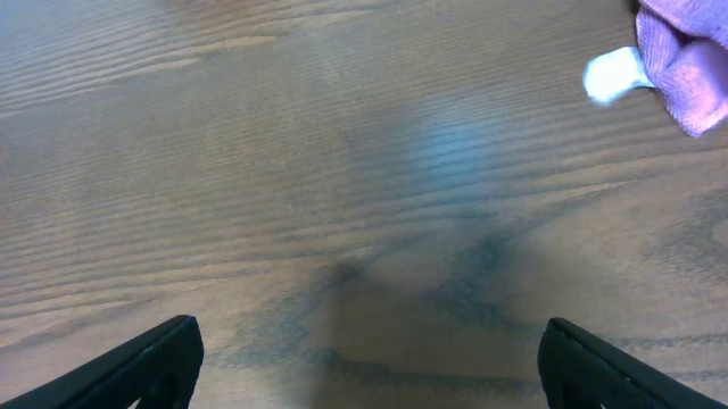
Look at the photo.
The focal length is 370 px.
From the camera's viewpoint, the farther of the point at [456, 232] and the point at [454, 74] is the point at [454, 74].
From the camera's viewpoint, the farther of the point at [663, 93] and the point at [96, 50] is the point at [96, 50].
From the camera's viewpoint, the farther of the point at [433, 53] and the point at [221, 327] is the point at [433, 53].
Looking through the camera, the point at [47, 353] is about 19.8 centimetres away.
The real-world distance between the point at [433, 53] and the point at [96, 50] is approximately 28.4 centimetres.
